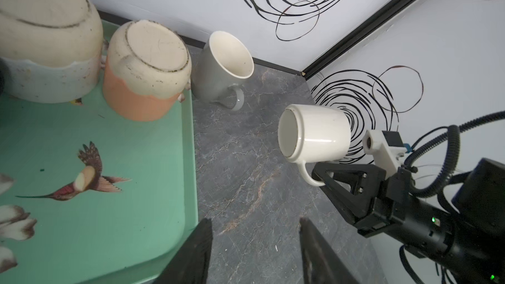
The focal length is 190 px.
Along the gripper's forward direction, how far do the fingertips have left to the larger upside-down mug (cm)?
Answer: 9.9 centimeters
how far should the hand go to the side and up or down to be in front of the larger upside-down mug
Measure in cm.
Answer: 17.3 centimeters left and 7.6 centimeters up
